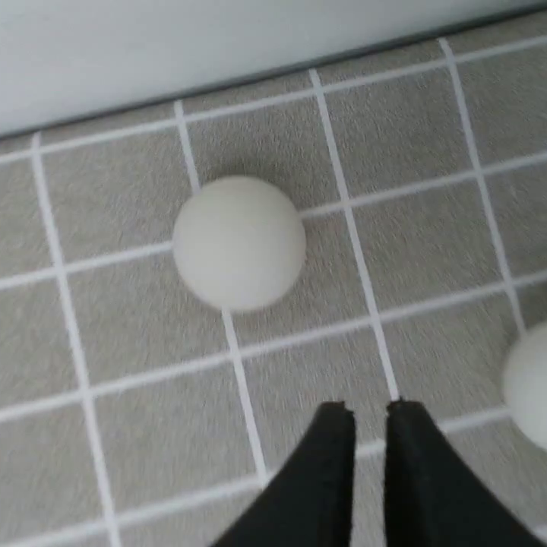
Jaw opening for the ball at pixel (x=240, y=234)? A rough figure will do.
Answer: 0.04 m
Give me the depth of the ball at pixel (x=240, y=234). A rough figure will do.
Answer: 0.21 m
